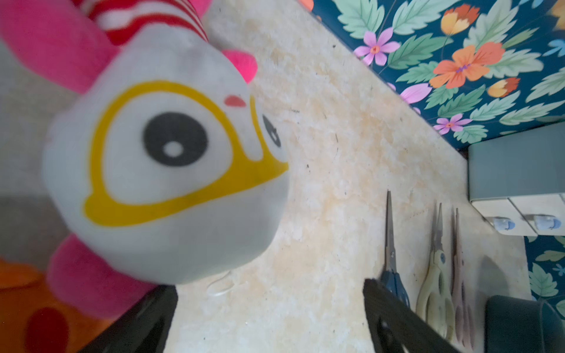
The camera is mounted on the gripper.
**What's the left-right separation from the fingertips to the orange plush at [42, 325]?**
left 9.4 cm

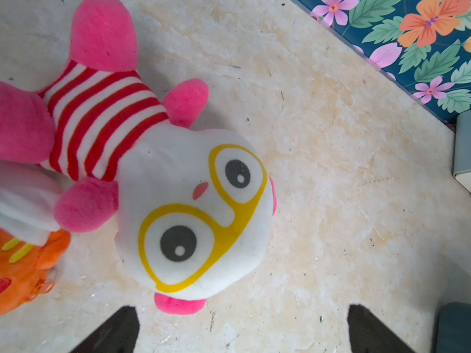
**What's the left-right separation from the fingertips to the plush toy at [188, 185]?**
left 3.5 cm

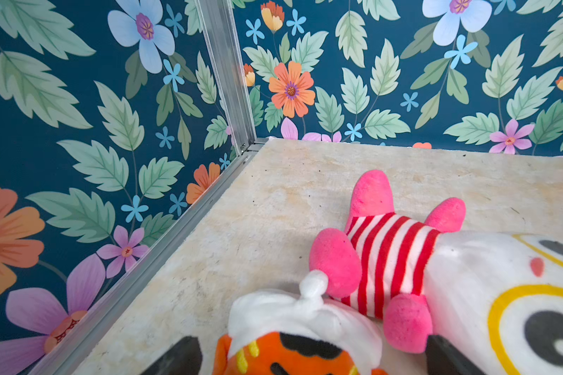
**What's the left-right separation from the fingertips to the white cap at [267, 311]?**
left 2.8 cm

